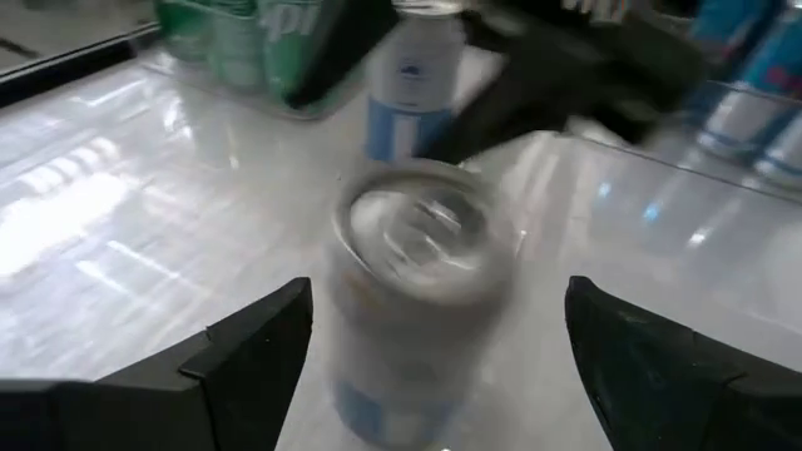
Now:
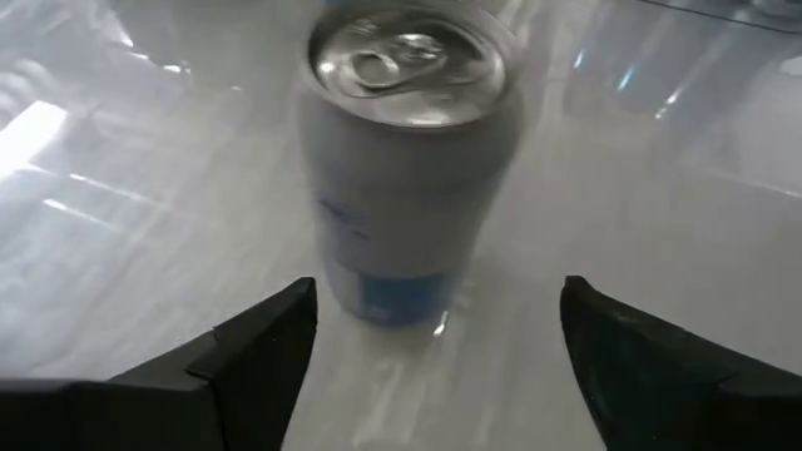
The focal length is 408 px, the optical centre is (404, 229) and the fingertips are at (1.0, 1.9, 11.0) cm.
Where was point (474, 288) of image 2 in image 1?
[473, 421]
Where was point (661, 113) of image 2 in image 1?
[686, 248]
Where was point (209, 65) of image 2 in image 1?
[257, 164]
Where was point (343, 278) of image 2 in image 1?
[350, 400]
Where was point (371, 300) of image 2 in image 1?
[376, 422]
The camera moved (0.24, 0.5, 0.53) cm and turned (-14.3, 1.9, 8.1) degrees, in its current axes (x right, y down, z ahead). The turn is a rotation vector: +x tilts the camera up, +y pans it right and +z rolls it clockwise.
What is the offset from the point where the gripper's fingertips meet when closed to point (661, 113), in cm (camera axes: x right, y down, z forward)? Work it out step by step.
Match in image 1: (686, 248)
Lens distortion: small
Without the rotation = (686, 248) rotated by (14.3, -1.9, -8.1) degrees = (668, 106)
Parallax in x = 668 - 661 = 7 px, too small to triangulate
Estimated depth ~ 28.8 cm
Right of the camera ~ 18.4 cm
Down from the camera ~ -8.3 cm
Offset = (right, down, depth) - fingertips = (18.4, -8.3, 28.8) - (1.0, 1.9, 11.0) = (17.4, -10.2, 17.8) cm
Between the fingers? no
